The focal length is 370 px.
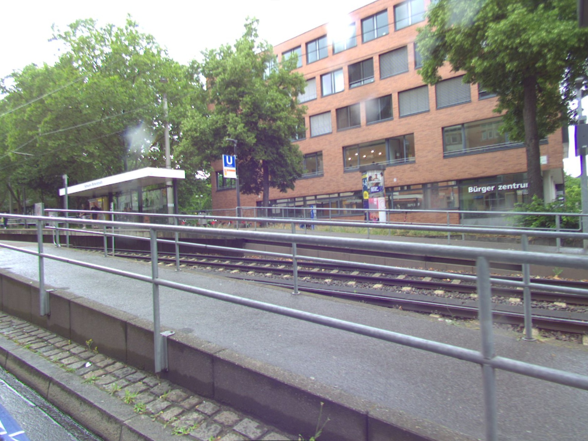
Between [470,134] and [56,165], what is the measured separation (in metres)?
36.7

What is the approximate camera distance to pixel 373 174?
22577 millimetres

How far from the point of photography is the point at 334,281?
9.11m

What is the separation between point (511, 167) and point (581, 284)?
18890 mm

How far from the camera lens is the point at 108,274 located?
5613mm

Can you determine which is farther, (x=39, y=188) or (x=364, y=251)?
(x=39, y=188)

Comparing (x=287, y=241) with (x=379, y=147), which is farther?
(x=379, y=147)

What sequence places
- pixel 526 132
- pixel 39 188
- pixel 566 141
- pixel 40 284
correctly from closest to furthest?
1. pixel 40 284
2. pixel 526 132
3. pixel 566 141
4. pixel 39 188

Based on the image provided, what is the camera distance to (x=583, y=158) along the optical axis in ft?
32.6

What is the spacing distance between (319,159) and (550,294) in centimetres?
3007

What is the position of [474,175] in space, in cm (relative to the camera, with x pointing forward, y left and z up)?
(2536, -1220, 299)

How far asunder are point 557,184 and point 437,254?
1374 inches

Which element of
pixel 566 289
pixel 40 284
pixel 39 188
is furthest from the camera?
pixel 39 188

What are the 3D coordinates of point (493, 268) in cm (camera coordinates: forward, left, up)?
(959, -506, -120)

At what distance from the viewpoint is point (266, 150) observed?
22.3 meters

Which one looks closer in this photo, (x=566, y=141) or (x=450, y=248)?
(x=450, y=248)

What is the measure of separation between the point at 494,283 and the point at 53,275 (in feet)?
28.4

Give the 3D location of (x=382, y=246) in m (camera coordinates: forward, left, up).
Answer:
(11.24, -2.66, -0.76)

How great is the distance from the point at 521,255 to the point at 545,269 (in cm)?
56

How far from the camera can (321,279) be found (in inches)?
370

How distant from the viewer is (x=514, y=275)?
9.28m

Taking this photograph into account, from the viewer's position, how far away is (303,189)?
3351cm

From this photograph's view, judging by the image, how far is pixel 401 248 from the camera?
35.7ft
